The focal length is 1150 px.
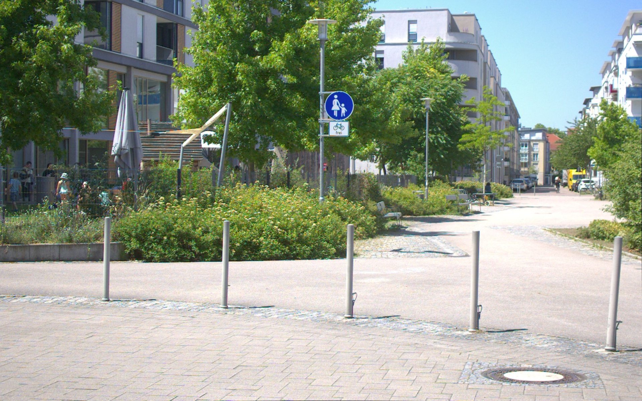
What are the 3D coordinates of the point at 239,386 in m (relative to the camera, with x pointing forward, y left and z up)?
(8.29, 0.58, -1.37)

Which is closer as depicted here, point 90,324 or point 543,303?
point 90,324

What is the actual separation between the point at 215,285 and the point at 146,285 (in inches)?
35.4

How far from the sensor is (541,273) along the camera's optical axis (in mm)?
17720

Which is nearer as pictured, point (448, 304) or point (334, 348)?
point (334, 348)

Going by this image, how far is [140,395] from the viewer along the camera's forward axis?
793 cm

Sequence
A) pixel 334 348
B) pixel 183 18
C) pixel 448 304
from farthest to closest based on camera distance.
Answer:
pixel 183 18 > pixel 448 304 > pixel 334 348

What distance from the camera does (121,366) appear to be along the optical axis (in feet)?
29.8

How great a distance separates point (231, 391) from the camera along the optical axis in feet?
26.6

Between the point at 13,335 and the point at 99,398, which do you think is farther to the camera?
the point at 13,335

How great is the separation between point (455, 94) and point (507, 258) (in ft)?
147

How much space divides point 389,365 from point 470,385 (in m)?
0.97

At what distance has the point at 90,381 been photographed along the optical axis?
8464 mm

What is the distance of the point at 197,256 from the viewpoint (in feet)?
65.2

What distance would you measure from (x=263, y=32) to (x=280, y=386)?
23.2 metres

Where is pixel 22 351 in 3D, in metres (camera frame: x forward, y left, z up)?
(9.85, 2.55, -1.32)

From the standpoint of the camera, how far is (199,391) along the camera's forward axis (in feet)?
26.8

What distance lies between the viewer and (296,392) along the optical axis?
8043mm

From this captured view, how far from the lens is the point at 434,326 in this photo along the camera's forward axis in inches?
451

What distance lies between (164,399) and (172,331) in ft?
10.6

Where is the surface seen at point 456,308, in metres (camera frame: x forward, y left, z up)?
(12.89, -1.55, -1.25)

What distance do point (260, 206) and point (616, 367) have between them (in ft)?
43.9

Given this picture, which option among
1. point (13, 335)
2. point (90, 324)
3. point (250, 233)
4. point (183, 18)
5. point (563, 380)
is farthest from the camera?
point (183, 18)
